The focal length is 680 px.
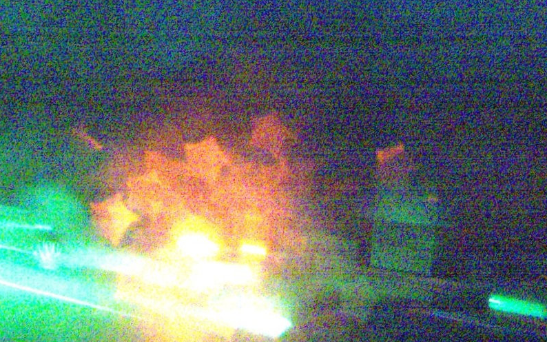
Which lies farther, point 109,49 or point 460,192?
point 109,49

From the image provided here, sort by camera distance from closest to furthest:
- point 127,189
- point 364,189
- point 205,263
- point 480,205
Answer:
point 205,263
point 480,205
point 364,189
point 127,189

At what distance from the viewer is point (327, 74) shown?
2348 centimetres

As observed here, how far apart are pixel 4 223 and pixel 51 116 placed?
293 inches

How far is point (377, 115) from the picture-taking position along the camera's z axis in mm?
23833

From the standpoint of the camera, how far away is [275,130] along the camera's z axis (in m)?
26.7

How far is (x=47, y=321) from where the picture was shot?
789cm

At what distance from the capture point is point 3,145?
120 ft

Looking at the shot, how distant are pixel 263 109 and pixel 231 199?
591cm

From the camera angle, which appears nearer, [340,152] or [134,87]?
[340,152]

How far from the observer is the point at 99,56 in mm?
30202

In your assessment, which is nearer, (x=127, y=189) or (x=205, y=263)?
(x=205, y=263)

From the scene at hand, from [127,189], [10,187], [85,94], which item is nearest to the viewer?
[127,189]

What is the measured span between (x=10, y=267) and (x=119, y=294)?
2.49 metres

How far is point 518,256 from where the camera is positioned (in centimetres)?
1840

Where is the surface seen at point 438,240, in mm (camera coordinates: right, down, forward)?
(5714, 2285, 22974)

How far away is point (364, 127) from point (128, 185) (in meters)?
10.9

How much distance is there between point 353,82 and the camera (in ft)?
69.6

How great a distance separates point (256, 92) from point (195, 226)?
11.9 metres

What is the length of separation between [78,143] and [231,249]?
71.7 ft

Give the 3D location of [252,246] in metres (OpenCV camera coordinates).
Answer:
(-0.31, 1.13, 10.58)

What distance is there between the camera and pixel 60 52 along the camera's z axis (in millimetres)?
28923

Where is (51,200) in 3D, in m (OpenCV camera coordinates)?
(-9.59, 1.28, 30.95)
